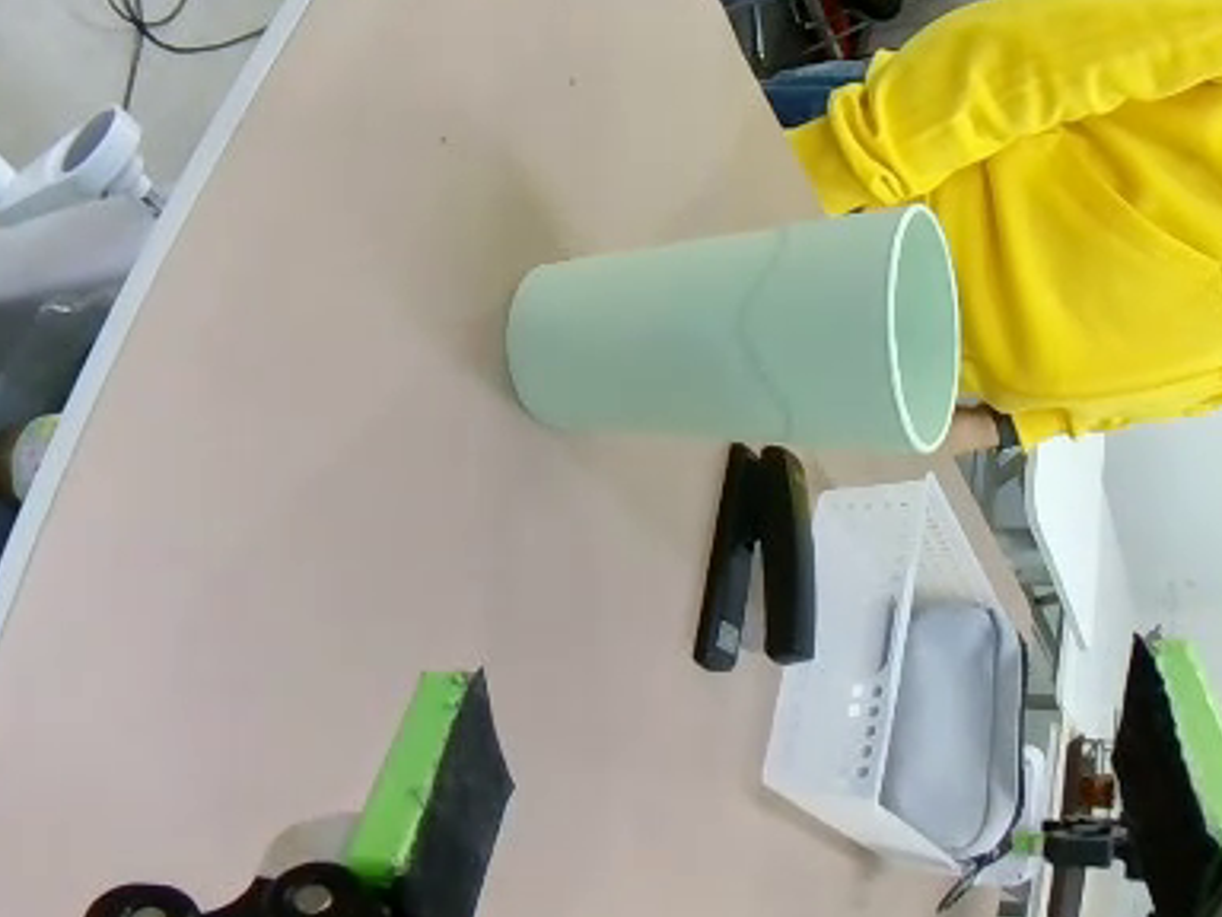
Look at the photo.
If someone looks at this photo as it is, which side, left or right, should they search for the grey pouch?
right
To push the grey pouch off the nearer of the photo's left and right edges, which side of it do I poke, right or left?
left
